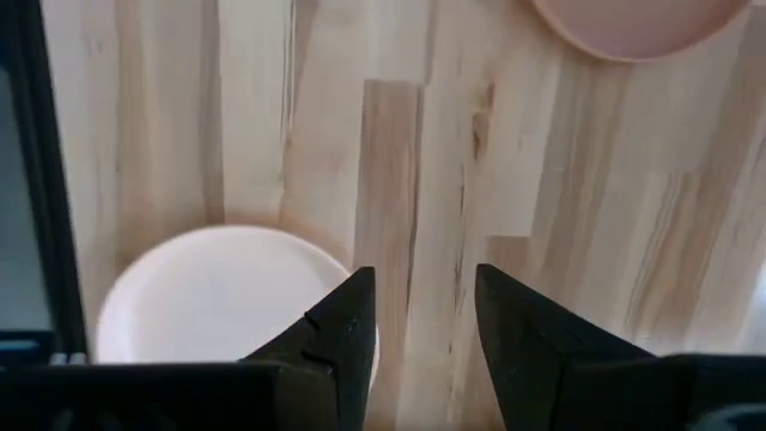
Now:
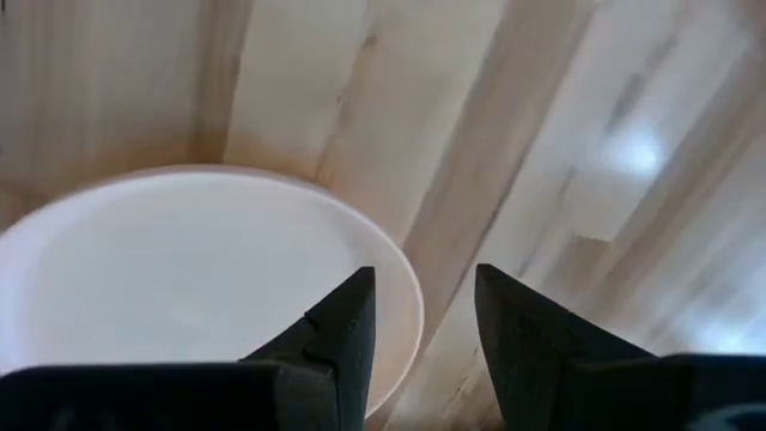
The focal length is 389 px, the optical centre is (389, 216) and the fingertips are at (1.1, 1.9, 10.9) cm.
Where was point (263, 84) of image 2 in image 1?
[237, 178]
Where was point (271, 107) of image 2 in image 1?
[244, 189]
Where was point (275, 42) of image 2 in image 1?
[238, 156]
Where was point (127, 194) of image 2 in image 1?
[177, 247]
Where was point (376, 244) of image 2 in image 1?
[333, 270]
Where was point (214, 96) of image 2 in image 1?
[213, 188]
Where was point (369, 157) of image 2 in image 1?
[309, 209]
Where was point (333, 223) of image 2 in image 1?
[299, 256]
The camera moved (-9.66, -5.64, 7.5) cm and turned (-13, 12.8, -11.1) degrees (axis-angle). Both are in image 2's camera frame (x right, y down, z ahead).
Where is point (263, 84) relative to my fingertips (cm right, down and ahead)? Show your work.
Same point in image 1: (237, 178)
Lens distortion: small
With the camera's turn undone = (237, 178) rotated by (13, -12.8, 11.1) degrees = (133, 30)
Parallax in x = 133 - 263 = -130 px
Pixels from centre = 133 - 389 = -256 px
Depth = (focal length * move right - pixels from centre * move ahead) / parallax = (389 * (-9.66) - (-256) * 7.5) / (-130) = (-3757.74 - (-1920)) / (-130) = -1837.74 / (-130) = 14.1 cm
Right of the camera = (x - centre x) * depth / focal length = (263 - 389) * 14.1 / 389 = -4.6 cm
Down from the camera = (y - centre y) * depth / focal length = (84 - 216) * 14.1 / 389 = -4.8 cm
Offset = (right, down, depth) - fingertips = (-4.6, -4.8, 14.1) - (1.1, 1.9, 10.9) = (-5.7, -6.7, 3.2) cm
Would closing now pinch that exact spot? no
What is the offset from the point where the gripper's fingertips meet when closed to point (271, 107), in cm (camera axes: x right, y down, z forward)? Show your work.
Same point in image 1: (244, 189)
Lens distortion: small
With the camera's turn undone = (244, 189) rotated by (13, -12.8, 11.1) degrees = (142, 46)
Parallax in x = 142 - 271 = -129 px
Pixels from centre = 142 - 389 = -247 px
Depth = (focal length * move right - pixels from centre * move ahead) / parallax = (389 * (-9.66) - (-247) * 7.5) / (-129) = (-3757.74 - (-1852.5)) / (-129) = -1905.24 / (-129) = 14.8 cm
Right of the camera = (x - centre x) * depth / focal length = (271 - 389) * 14.8 / 389 = -4.5 cm
Down from the camera = (y - centre y) * depth / focal length = (107 - 216) * 14.8 / 389 = -4.1 cm
Offset = (right, down, depth) - fingertips = (-4.5, -4.1, 14.8) - (1.1, 1.9, 10.9) = (-5.6, -6.0, 3.9) cm
Would closing now pinch that exact spot? no
